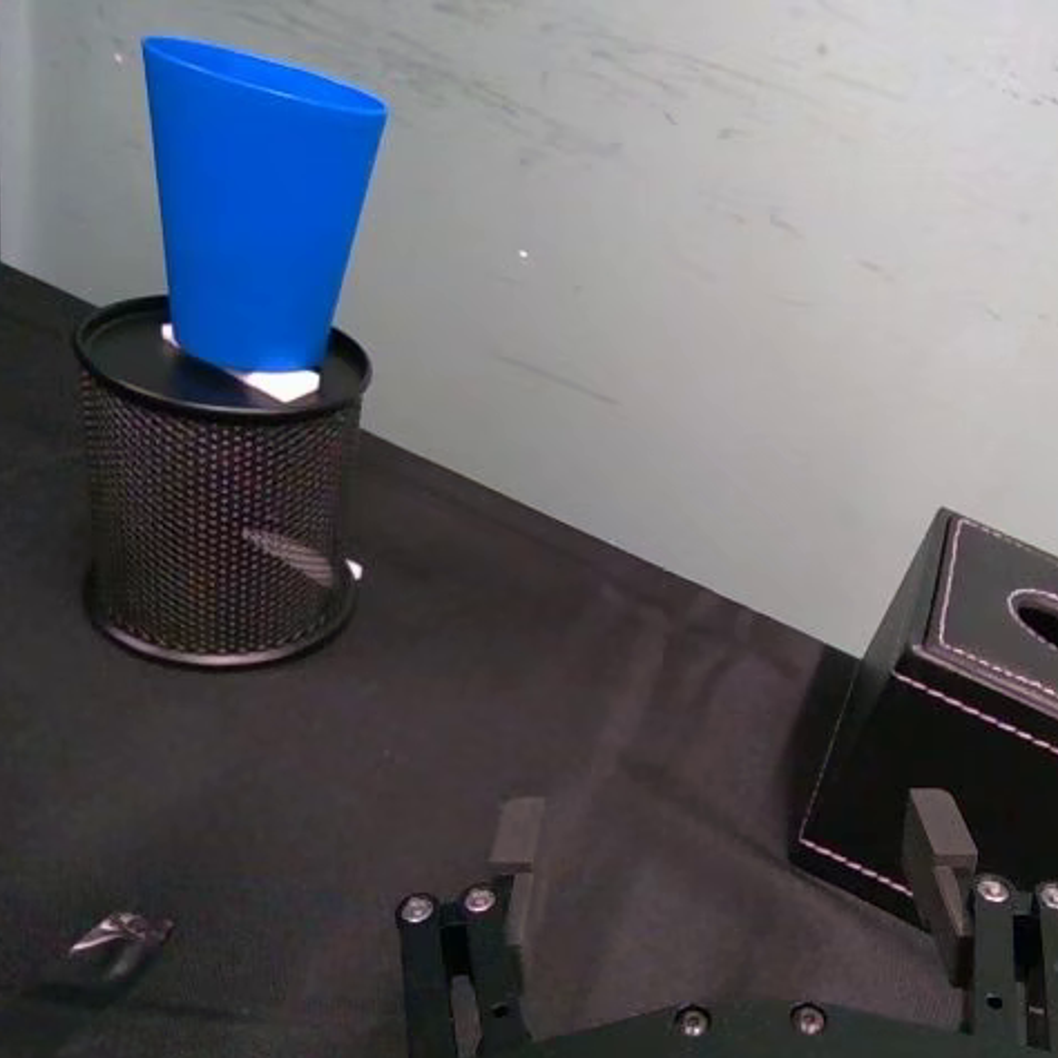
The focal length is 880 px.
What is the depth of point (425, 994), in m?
0.125
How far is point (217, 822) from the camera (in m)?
0.243
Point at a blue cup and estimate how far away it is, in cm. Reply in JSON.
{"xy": [262, 204], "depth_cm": 23.4}
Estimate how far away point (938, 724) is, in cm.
25.9
